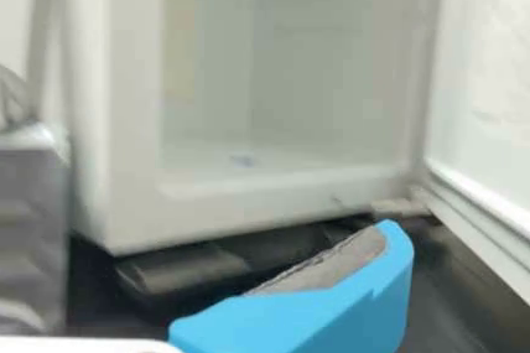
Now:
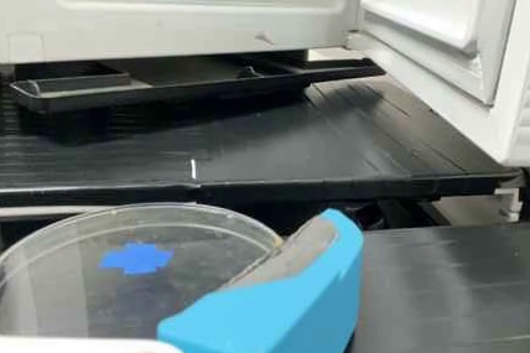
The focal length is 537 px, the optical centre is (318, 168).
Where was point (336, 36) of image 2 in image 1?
[399, 188]
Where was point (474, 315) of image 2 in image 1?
out of view
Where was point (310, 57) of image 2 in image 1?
[374, 208]
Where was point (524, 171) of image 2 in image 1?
out of view
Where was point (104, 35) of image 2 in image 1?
[200, 216]
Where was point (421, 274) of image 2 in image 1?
out of view
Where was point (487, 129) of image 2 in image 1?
out of view
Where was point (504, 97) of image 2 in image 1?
out of view
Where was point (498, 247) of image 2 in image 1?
out of view
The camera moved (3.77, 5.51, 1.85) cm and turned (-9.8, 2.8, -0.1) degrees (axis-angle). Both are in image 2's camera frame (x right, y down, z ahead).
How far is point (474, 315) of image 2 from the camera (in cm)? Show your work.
In image 1: out of view, so can't triangulate
Depth by eye ≈ 17.0 cm
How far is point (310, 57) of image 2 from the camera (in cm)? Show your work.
In image 1: (374, 208)
Lens distortion: small
With the camera's turn undone = (374, 208) rotated by (9.8, -2.8, 0.1) degrees = (348, 116)
Shift in y = 116 - 57 = 59 px
Pixels from centre = 116 - 168 = -52 px
Depth = (focal length · move down - pixels from centre · move ahead) / shift = (537 · 5.51 - (-52) · 1.85) / 59 = (2958.87 - (-96.2)) / 59 = 3055.07 / 59 = 51.8 cm
